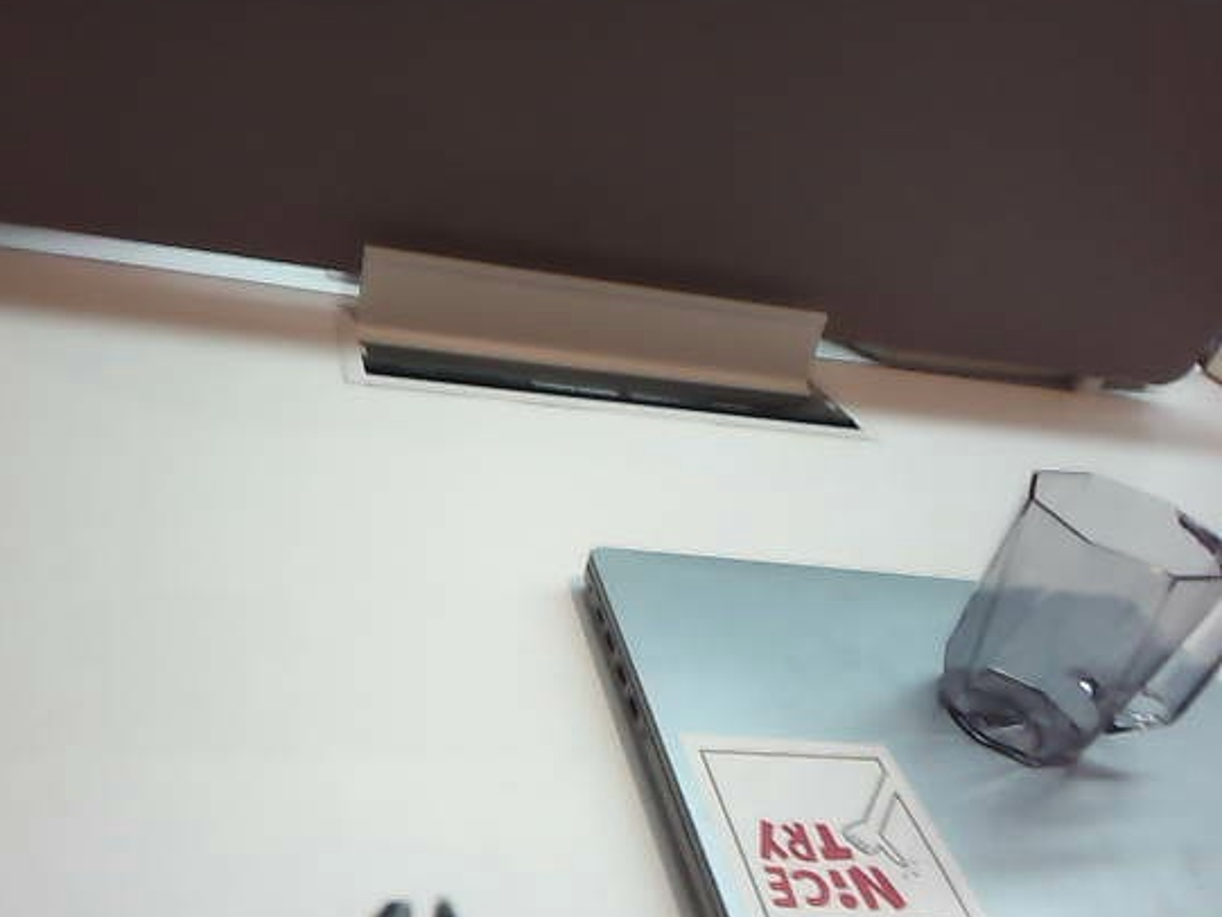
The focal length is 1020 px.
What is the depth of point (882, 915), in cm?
34.4
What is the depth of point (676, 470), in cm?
64.5
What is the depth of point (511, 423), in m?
0.653
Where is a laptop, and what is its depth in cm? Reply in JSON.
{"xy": [857, 845], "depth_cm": 36.9}
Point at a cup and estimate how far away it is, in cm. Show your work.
Pixel: (1089, 631)
Edge pixels: (1026, 762), (1161, 501)
Span in pixels = sqrt((1161 - 1026)**2 + (762 - 501)**2) = 294 px
True span ~ 12.2 cm
Depth = focal length * true span / span in pixels = 1020 * 12.2 / 294 = 42.3 cm
